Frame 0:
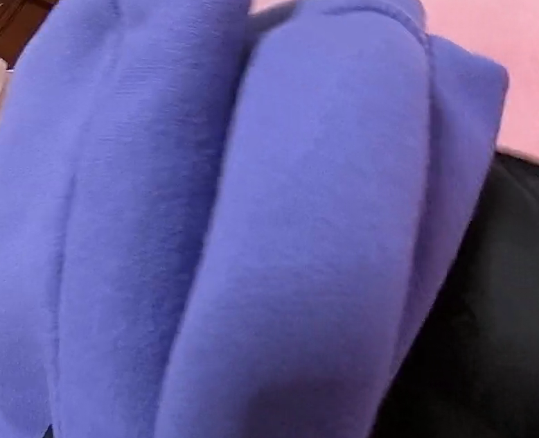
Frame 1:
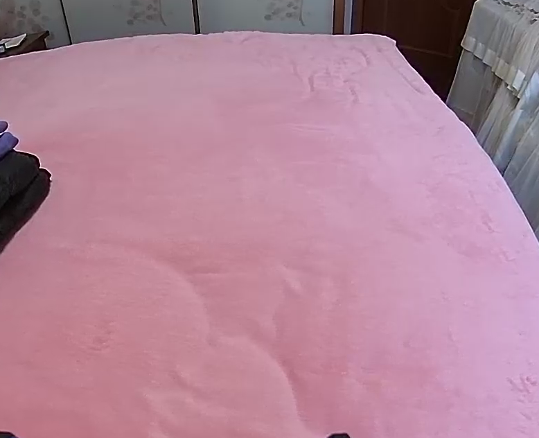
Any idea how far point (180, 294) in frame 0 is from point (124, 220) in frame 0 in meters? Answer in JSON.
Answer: {"answer_m": 0.018}
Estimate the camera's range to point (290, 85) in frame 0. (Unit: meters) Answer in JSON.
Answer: {"answer_m": 0.081}
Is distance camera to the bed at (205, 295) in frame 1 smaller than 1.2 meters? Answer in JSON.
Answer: {"answer": true}
